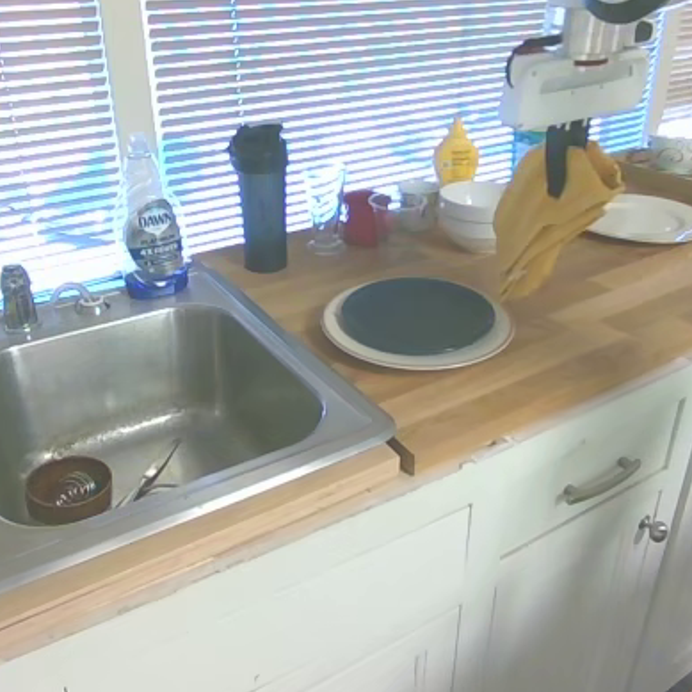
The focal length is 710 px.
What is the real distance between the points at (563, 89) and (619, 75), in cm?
8.7
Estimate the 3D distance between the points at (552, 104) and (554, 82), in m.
0.023
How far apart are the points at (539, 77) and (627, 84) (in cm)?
14.0
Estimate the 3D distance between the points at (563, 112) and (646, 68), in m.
0.124
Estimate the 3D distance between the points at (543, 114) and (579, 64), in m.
0.064
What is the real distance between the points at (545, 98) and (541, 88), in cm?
1.3
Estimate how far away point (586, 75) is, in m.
0.799
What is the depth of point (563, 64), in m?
0.774
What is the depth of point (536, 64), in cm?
75.8
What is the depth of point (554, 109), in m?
0.795
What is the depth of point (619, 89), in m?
0.829
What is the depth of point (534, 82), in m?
0.766
